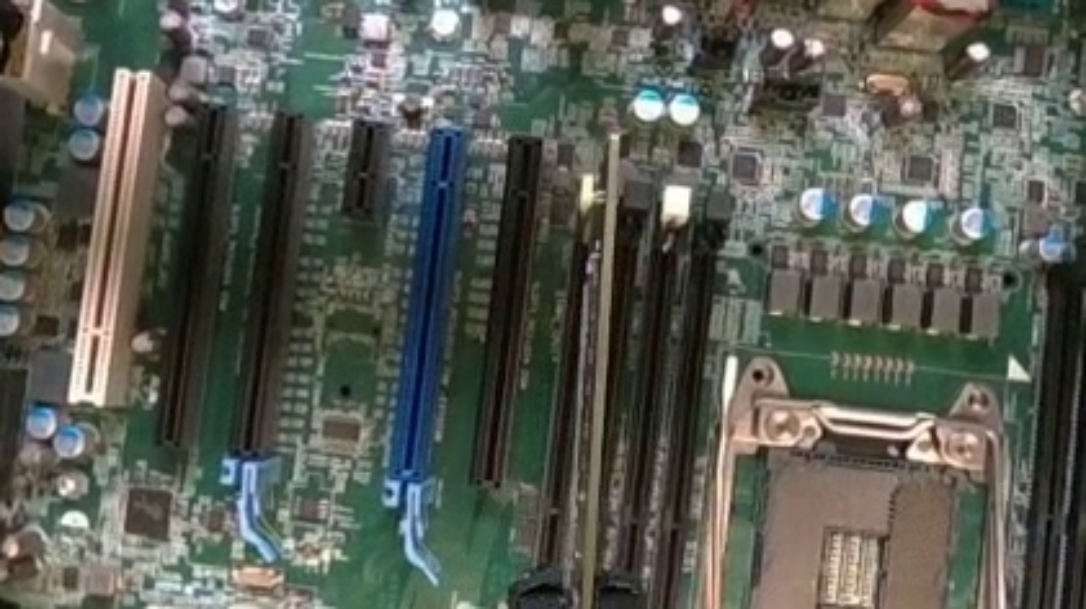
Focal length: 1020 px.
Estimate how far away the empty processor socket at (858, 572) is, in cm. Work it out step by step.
Physical size ~ 4.7 cm
Edges: (761, 561), (945, 583)
Size in the image = sqrt((945 - 761)**2 + (583 - 561)**2) = 185 px
Distance from the camera = focal length * physical size / size in the image = 1020 * 4.7 / 185 = 25.9 cm
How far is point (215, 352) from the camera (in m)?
0.265
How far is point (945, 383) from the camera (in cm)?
26.1
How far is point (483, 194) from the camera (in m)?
0.267
